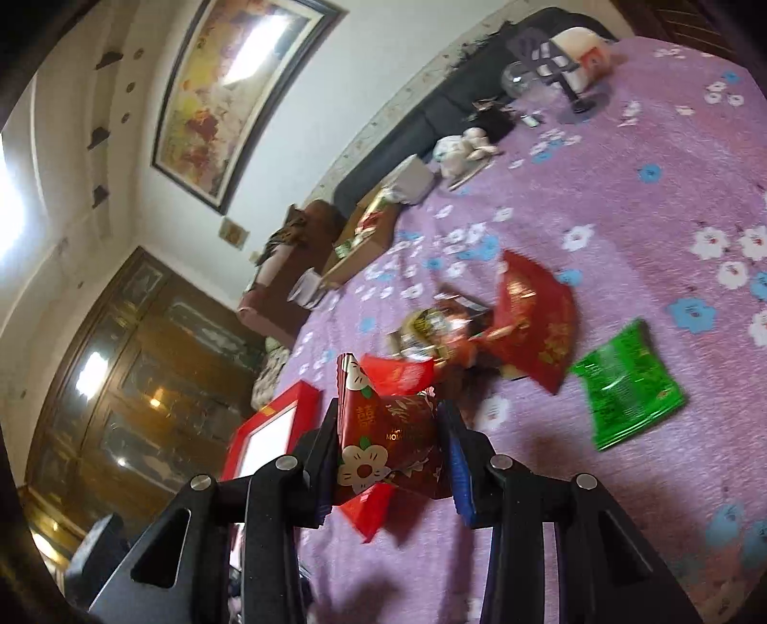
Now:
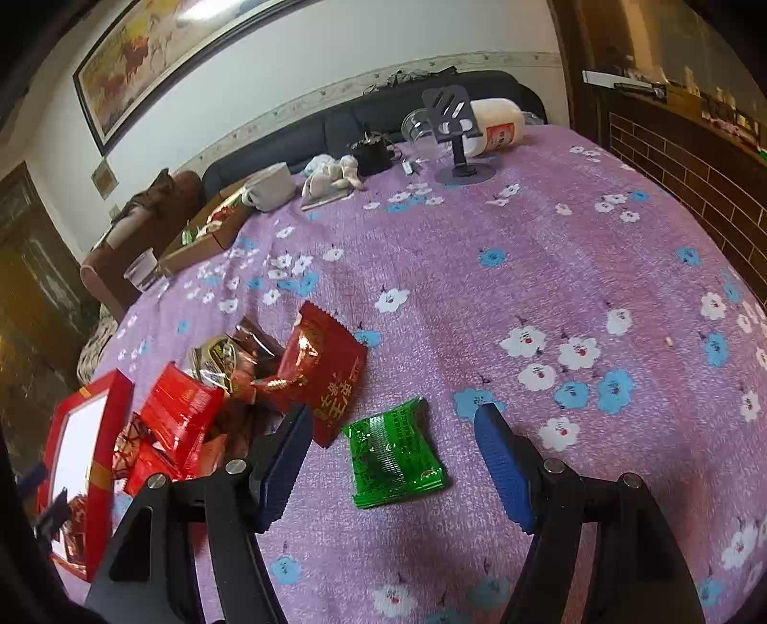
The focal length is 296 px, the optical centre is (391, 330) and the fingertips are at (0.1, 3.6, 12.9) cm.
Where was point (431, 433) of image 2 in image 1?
[658, 351]
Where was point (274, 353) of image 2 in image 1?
[484, 308]
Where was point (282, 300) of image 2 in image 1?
[468, 269]
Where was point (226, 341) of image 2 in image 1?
[428, 312]
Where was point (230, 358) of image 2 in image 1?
[437, 326]
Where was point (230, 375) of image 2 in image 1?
[440, 343]
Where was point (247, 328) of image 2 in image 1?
[447, 294]
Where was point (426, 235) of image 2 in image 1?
[582, 171]
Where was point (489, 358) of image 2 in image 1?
[686, 267]
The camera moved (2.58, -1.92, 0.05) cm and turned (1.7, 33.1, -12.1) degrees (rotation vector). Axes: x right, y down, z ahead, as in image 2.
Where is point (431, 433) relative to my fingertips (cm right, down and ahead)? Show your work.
In image 1: (658, 351)
Lens distortion: too large to triangulate
Estimated depth ≈ 14.1 cm
Right of the camera ≈ 2.0 cm
Down from the camera ≈ 5.1 cm
Offset = (right, down, depth) - fingertips = (2.0, 5.1, 14.1) - (0.1, 3.6, 12.9) = (1.9, 1.5, 1.2) cm
Would closing now pinch that exact spot? maybe
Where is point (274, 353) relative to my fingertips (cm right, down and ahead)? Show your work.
In image 1: (484, 308)
Lens distortion: too large to triangulate
Estimated depth ≈ 16.2 cm
Right of the camera ≈ -6.7 cm
Down from the camera ≈ 1.3 cm
Offset = (right, down, depth) - fingertips = (-6.7, 1.3, 16.2) - (0.1, 3.6, 12.9) = (-6.8, -2.3, 3.3) cm
Would closing now pinch that exact spot? no
